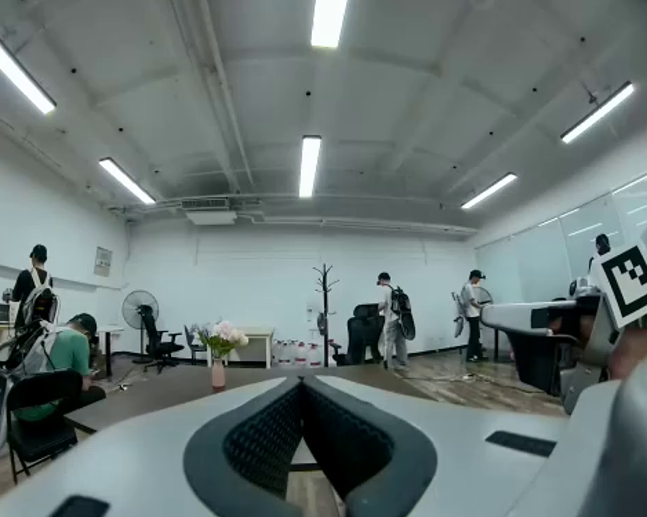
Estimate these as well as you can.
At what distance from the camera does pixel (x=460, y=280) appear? approximately 4.46 m
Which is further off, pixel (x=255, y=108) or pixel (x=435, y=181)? pixel (x=435, y=181)
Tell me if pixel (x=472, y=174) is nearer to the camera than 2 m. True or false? false
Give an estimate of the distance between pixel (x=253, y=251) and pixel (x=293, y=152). approximately 1.92 m
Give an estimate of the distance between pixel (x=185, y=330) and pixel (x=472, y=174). approximately 6.03 m
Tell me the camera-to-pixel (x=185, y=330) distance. approximately 2.80 m
